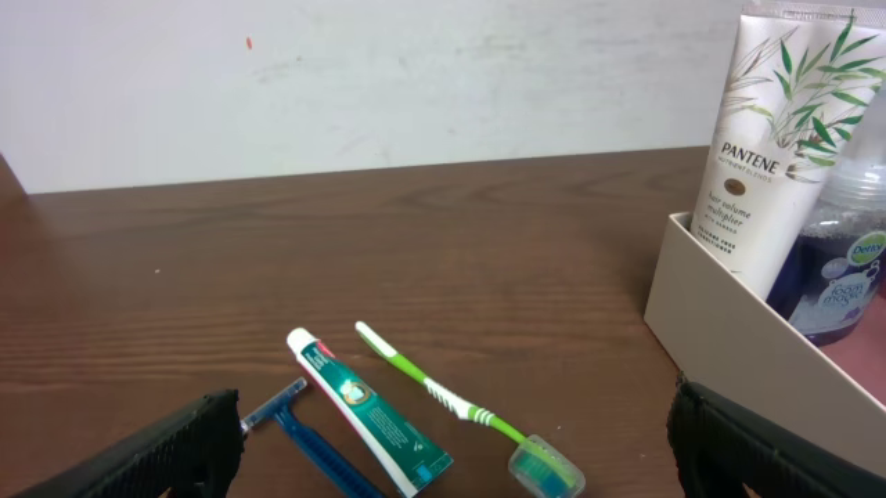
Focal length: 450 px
Operator: After turning the picture upside down, would the Pantene tube seen at [807, 69] end up nearer the top edge than the teal toothpaste tube seen at [413, 461]?
Robot: no
Operator: Suppose the Pantene tube seen at [807, 69] gets bumped leftward in the photo. Does that move it toward the centre?
Robot: yes
Operator: If a crop box centered on the teal toothpaste tube seen at [413, 461] were slid until it was centered on the Pantene tube seen at [807, 69], would it slide right or left?
Robot: right
